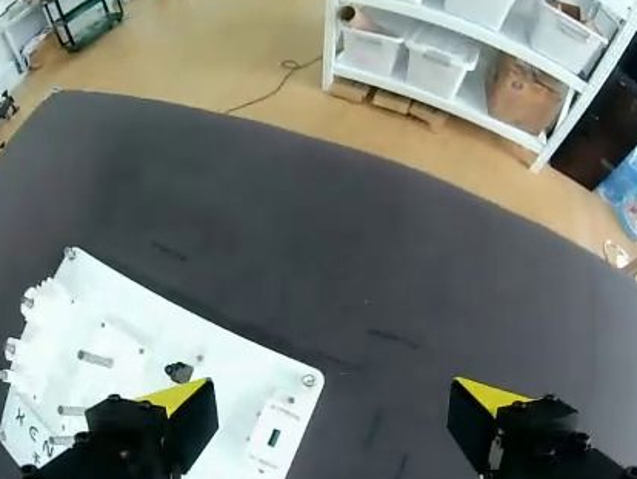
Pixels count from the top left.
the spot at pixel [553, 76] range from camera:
37.7 inches
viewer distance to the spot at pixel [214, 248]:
11.4 inches
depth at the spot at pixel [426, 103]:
53.0 inches
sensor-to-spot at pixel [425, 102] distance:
49.8 inches
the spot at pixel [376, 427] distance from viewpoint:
8.6 inches
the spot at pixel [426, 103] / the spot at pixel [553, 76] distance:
23.7 inches
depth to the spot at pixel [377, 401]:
9.0 inches
